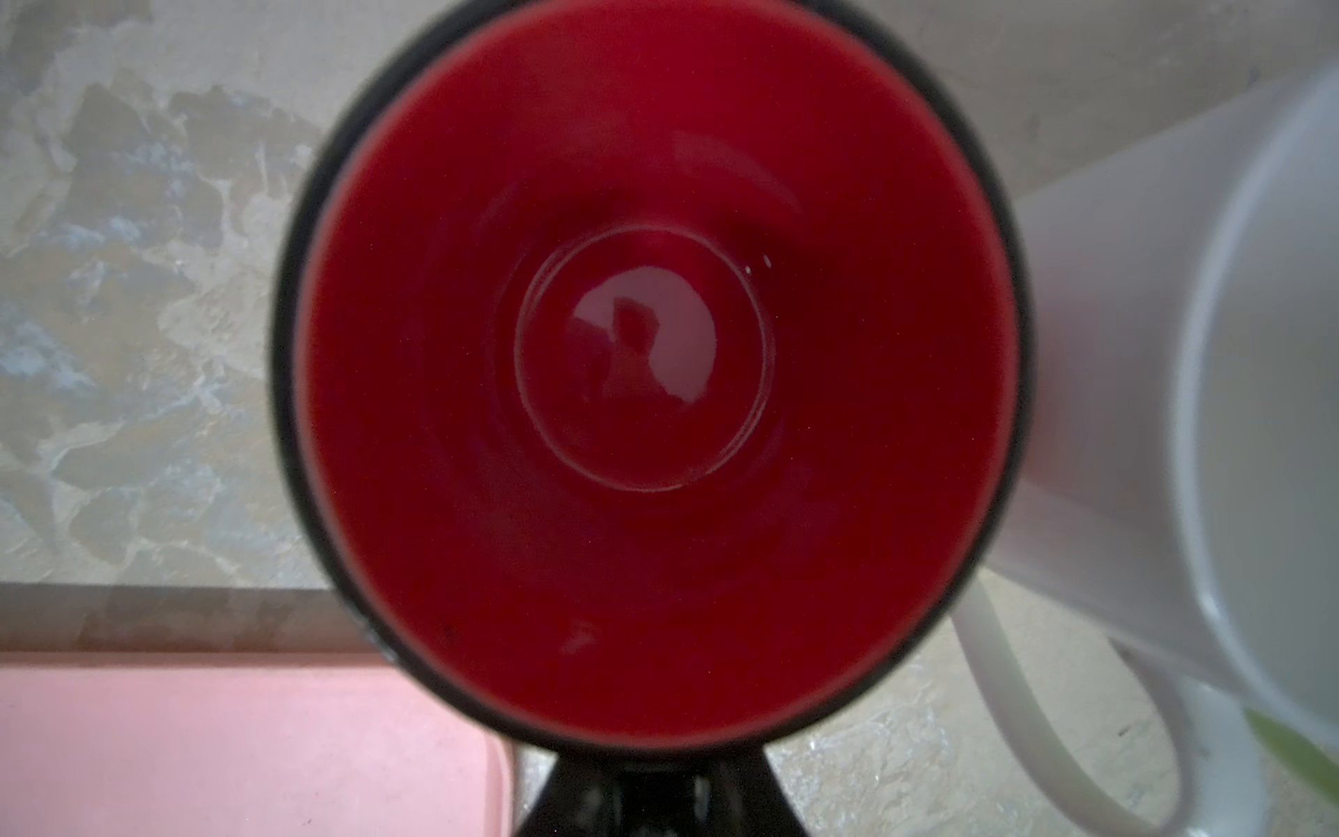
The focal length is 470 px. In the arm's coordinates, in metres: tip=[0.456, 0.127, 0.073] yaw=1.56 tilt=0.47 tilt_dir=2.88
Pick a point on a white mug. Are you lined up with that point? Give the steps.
White mug: pixel (1169, 524)
Spot straight below the gripper: (635, 583)
Offset right in the picture ≈ 0.051 m
Offset up in the picture ≈ 0.039 m
Picture right, in the arm's axes = (cos(yaw), sin(yaw)) = (cos(1.56), sin(1.56)) = (0.011, 1.000)
Picture up, in the arm's axes = (-sin(yaw), cos(yaw)) = (-1.000, 0.011)
Move = offset right * picture right + offset up * picture up = 0.051 * (0.011, 1.000) + 0.039 * (-1.000, 0.011) = (-0.038, 0.051) m
New position = tip + move = (0.456, 0.127) + (-0.038, 0.051) = (0.418, 0.178) m
Distance to move = sqrt((-0.038)^2 + 0.051^2) = 0.064 m
Lined up (within 0.02 m)? 0.064 >= 0.02, so no
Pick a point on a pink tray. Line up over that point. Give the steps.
Pink tray: pixel (146, 745)
Spot straight below the gripper: (635, 583)
Offset right in the picture ≈ -0.133 m
Offset up in the picture ≈ -0.034 m
Picture right, in the arm's axes = (cos(yaw), sin(yaw)) = (cos(1.56), sin(1.56)) = (0.011, 1.000)
Picture up, in the arm's axes = (-sin(yaw), cos(yaw)) = (-1.000, 0.011)
Move = offset right * picture right + offset up * picture up = -0.133 * (0.011, 1.000) + (-0.034) * (-1.000, 0.011) = (0.033, -0.133) m
New position = tip + move = (0.456, 0.127) + (0.033, -0.133) = (0.489, -0.006) m
Distance to move = sqrt(0.033^2 + (-0.133)^2) = 0.137 m
Lined up before moving (within 0.02 m)? 0.137 >= 0.02, so no
